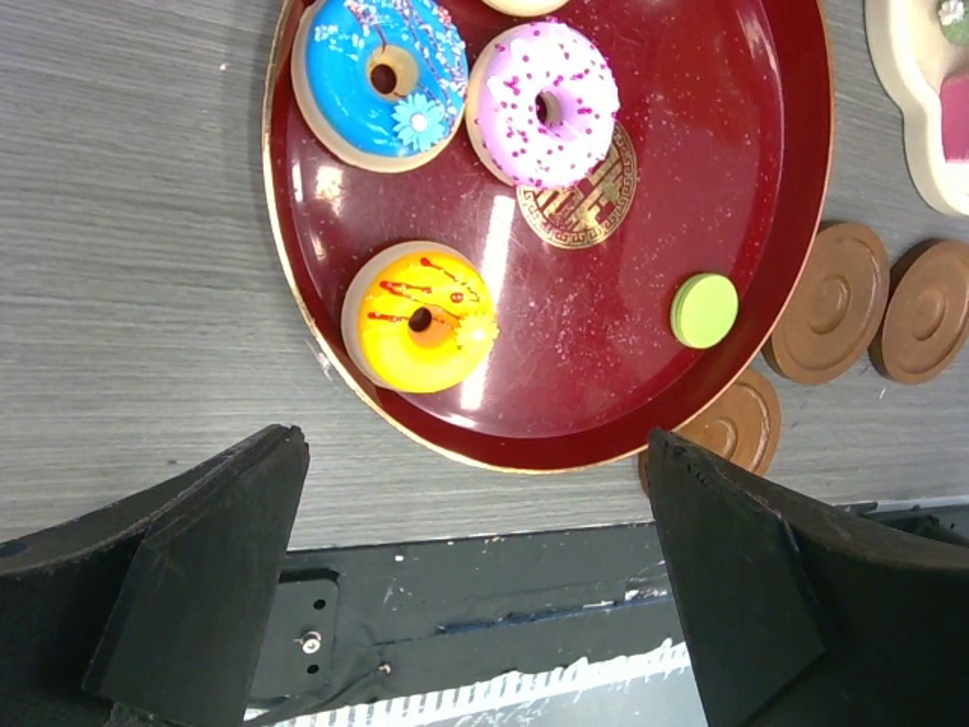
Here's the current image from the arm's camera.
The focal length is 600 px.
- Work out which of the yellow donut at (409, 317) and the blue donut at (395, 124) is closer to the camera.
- It's the blue donut.
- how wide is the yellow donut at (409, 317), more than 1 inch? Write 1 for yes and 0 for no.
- 1
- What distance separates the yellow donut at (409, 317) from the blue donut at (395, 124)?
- roughly 7.7 centimetres
